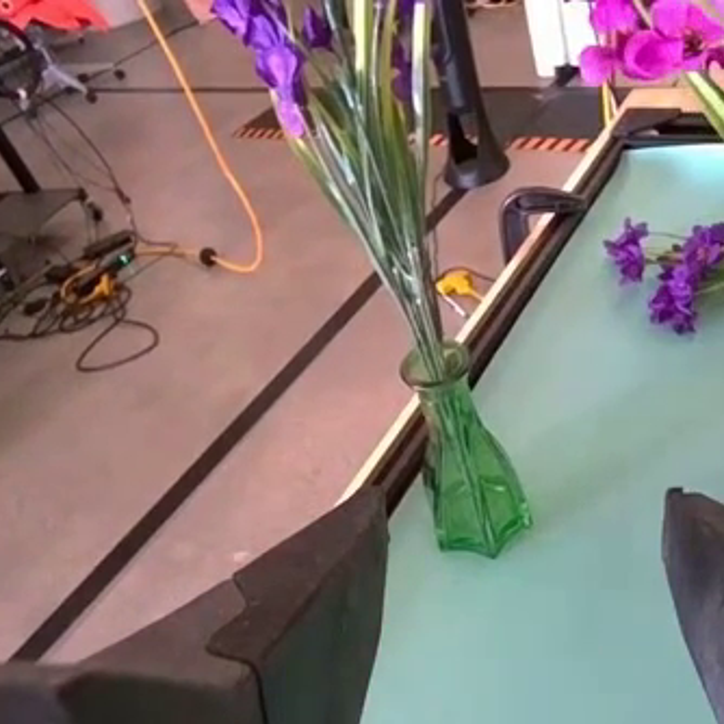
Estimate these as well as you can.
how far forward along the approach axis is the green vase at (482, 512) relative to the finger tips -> Approx. 0.253 m.
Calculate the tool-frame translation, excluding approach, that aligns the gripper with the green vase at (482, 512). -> Left: 0.002 m, then down: 0.140 m.
